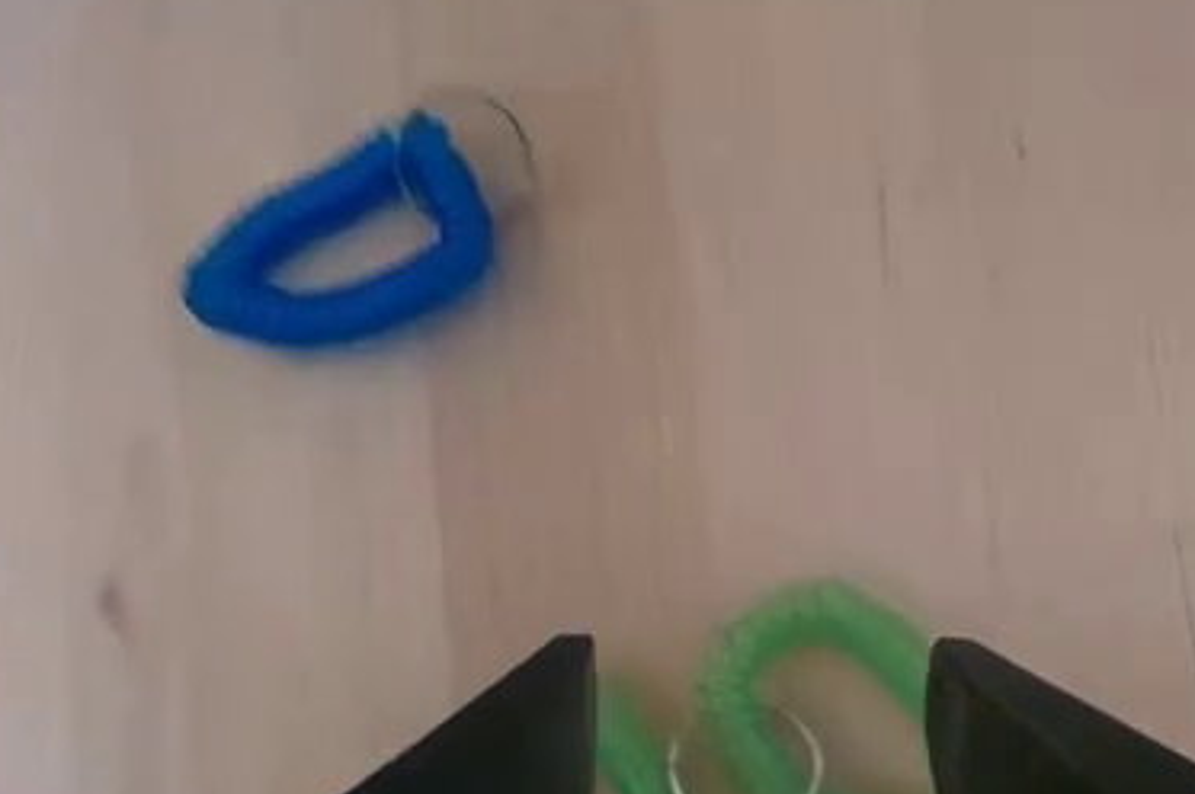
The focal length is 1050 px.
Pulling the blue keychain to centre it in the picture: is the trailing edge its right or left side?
left
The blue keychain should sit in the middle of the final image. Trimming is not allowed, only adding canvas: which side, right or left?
left
